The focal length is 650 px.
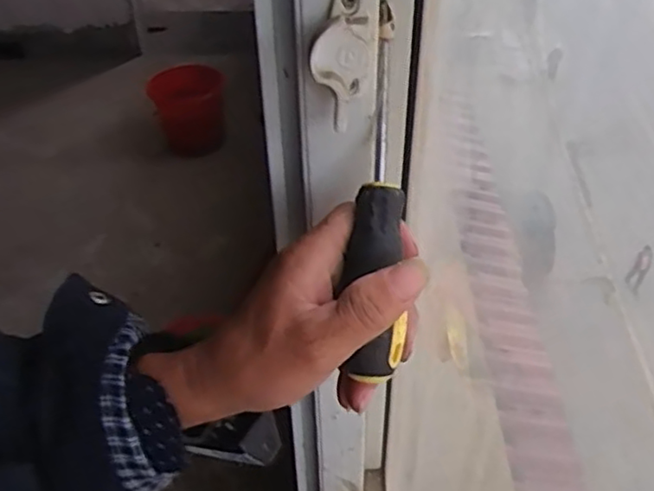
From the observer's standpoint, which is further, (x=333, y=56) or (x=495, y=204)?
(x=495, y=204)

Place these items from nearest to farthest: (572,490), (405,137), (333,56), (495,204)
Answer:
(333,56), (405,137), (572,490), (495,204)

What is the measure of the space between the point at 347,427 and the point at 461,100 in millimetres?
2136

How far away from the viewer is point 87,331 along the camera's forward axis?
1.281 ft

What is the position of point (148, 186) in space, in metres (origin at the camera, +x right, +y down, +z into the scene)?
(-0.706, -0.234, 2.579)

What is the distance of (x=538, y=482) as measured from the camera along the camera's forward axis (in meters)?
1.536

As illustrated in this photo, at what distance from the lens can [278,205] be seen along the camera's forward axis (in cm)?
41.1

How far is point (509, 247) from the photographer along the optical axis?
208.8 cm

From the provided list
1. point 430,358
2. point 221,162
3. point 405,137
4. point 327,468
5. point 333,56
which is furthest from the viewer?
point 221,162

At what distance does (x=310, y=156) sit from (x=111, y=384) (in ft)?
0.559

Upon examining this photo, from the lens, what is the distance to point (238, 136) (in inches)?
97.17

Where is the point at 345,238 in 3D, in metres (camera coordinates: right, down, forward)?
(0.010, -0.004, 0.349)

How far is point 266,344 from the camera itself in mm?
330

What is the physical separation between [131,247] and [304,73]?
8.160 ft

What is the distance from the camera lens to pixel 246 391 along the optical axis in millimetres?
334

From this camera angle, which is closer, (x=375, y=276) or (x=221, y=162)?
(x=375, y=276)

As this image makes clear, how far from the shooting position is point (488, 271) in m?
1.998

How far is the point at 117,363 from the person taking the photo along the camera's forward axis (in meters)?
0.369

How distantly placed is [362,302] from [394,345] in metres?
0.035

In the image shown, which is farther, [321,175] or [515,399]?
[515,399]

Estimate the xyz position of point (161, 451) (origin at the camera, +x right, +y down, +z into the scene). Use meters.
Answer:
(-0.092, 0.114, 0.361)

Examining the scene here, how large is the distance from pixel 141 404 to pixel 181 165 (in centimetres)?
227.3

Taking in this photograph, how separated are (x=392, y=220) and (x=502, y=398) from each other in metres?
1.421
